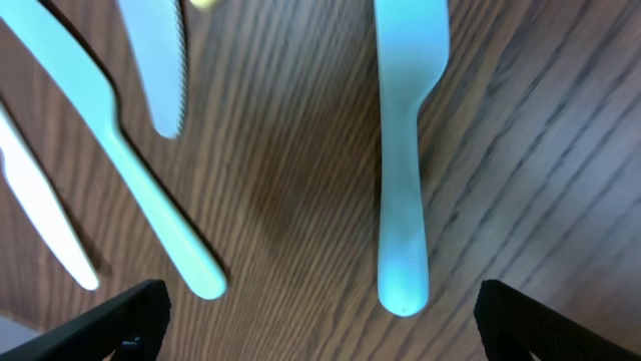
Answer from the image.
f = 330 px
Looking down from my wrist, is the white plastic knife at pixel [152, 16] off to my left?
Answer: yep
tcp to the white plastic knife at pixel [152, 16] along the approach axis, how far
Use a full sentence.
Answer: The forward offset of the white plastic knife at pixel [152, 16] from the gripper's fingertips along the approach axis is 6.1 cm.
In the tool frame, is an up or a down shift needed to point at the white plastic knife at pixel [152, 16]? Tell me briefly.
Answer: Go up.
